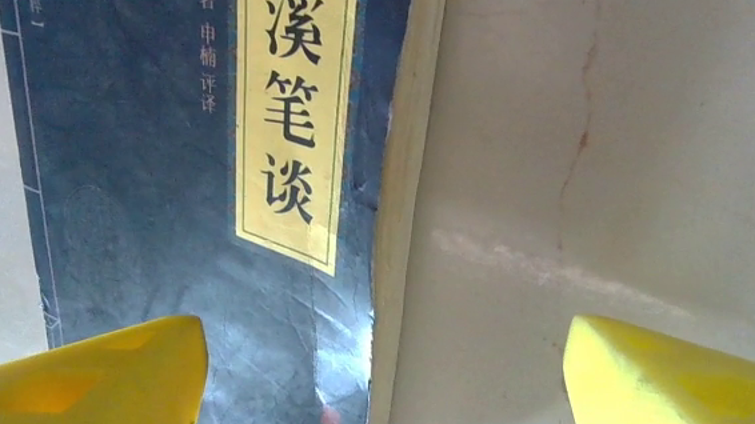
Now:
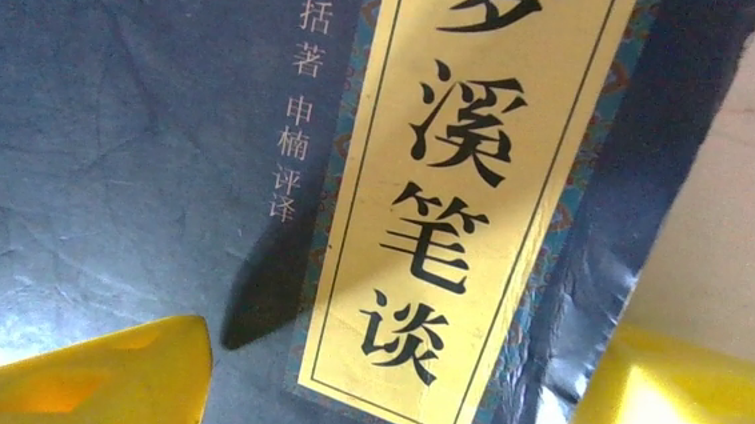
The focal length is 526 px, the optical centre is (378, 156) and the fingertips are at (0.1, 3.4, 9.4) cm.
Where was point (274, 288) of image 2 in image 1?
[211, 161]
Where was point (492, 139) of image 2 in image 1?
[309, 31]
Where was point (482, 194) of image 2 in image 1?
[310, 70]
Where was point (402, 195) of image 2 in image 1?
[270, 81]
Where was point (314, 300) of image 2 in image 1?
[235, 168]
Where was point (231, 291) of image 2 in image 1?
[190, 168]
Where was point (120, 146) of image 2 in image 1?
[120, 76]
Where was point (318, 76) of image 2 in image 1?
[213, 8]
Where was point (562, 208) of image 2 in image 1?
[353, 71]
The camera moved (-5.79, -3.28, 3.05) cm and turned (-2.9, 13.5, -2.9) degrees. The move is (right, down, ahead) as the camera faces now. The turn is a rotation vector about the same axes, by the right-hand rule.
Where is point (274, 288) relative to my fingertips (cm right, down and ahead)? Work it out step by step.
Match in image 1: (211, 161)
Lens distortion: small
Corrected for the turn = (211, 161) rotated by (2.9, -13.5, 2.9) degrees = (61, 120)
Shift in x = 61 - 274 = -213 px
Pixels from centre = 61 - 378 = -317 px
Depth = (focal length * move right - pixels from centre * move ahead) / shift = (526 * (-5.79) - (-317) * 3.05) / (-213) = (-3045.54 - (-966.85)) / (-213) = -2078.69 / (-213) = 9.8 cm
Right of the camera = (x - centre x) * depth / focal length = (274 - 378) * 9.8 / 526 = -1.9 cm
Down from the camera = (y - centre y) * depth / focal length = (288 - 156) * 9.8 / 526 = 2.5 cm
From the fingertips = (right, down, depth) - fingertips = (-1.9, 2.5, 9.8) - (0.1, 3.4, 9.4) = (-2.0, -0.9, 0.4) cm
Between the fingers? maybe
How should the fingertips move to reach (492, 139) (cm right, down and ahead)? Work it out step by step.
Match in image 1: (309, 31)
Lens distortion: small
Corrected for the turn = (309, 31) rotated by (2.9, -13.5, 2.9) degrees = (182, -13)
Shift in x = 182 - 492 = -310 px
Pixels from centre = 182 - 378 = -196 px
Depth = (focal length * move right - pixels from centre * move ahead) / shift = (526 * (-5.79) - (-196) * 3.05) / (-310) = (-3045.54 - (-597.8)) / (-310) = -2447.74 / (-310) = 7.9 cm
Right of the camera = (x - centre x) * depth / focal length = (492 - 378) * 7.9 / 526 = 1.7 cm
Down from the camera = (y - centre y) * depth / focal length = (139 - 156) * 7.9 / 526 = -0.3 cm
From the fingertips = (right, down, depth) - fingertips = (1.7, -0.3, 7.9) - (0.1, 3.4, 9.4) = (1.6, -3.7, -1.5) cm
Between the fingers? no
